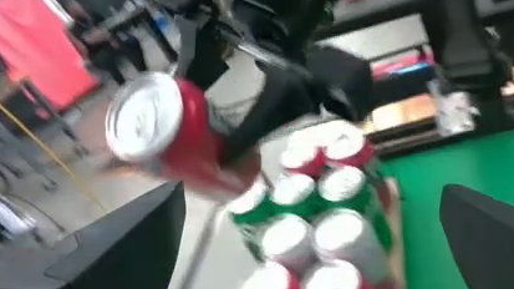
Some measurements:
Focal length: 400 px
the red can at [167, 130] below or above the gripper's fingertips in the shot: above
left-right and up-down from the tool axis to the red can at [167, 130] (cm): left: 7.4, down: 2.4
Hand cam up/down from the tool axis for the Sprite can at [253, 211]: down
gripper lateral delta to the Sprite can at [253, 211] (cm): left: 4.2
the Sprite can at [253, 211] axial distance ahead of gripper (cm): 35.3
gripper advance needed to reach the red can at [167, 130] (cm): 12.1
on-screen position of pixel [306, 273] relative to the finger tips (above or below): below
